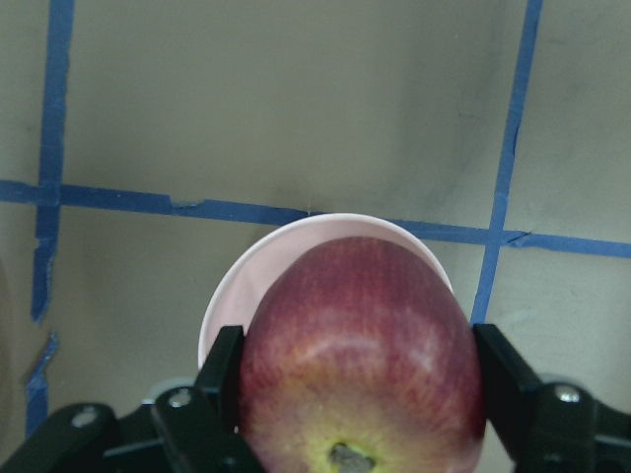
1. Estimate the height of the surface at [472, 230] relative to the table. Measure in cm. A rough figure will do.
around 0 cm
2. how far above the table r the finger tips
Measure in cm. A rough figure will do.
around 10 cm
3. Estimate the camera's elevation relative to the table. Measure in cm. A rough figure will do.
around 24 cm
